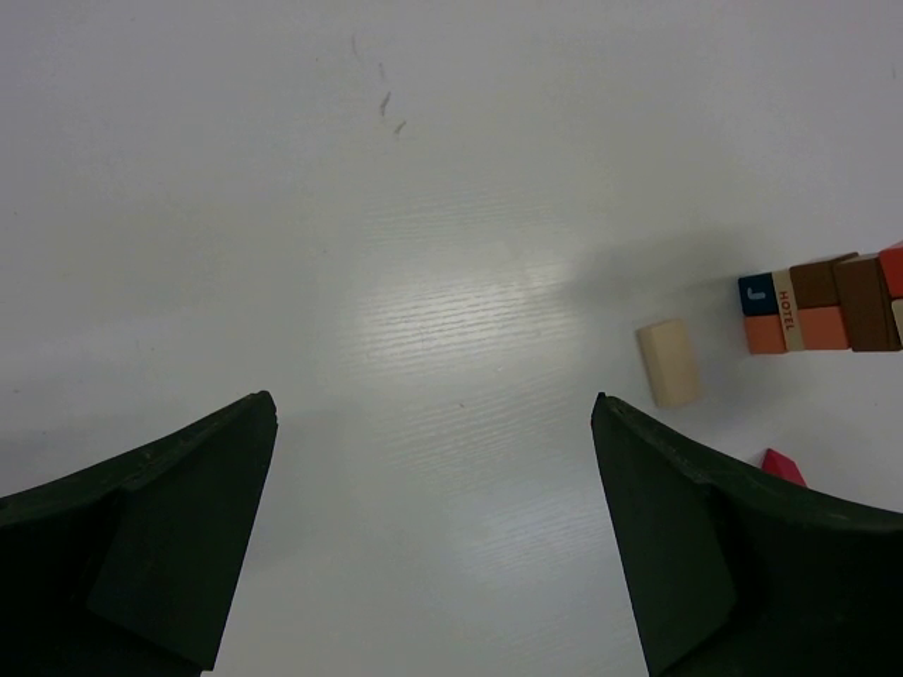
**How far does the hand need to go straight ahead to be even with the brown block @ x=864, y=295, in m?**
The forward distance from the fingertips along the approach axis to the brown block @ x=864, y=295 is 0.157 metres.

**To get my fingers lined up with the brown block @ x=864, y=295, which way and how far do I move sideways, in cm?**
Measured sideways from the fingers, the position of the brown block @ x=864, y=295 is 26.3 centimetres right.

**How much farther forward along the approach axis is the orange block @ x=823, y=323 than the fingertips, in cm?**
Depth-wise, along the approach, the orange block @ x=823, y=323 lies in front of the fingers by 16.4 centimetres.

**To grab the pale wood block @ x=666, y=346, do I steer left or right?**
The pale wood block @ x=666, y=346 is positioned to the gripper's right.

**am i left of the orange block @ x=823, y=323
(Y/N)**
Y.

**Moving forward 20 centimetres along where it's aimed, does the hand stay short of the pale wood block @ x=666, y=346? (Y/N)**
N.

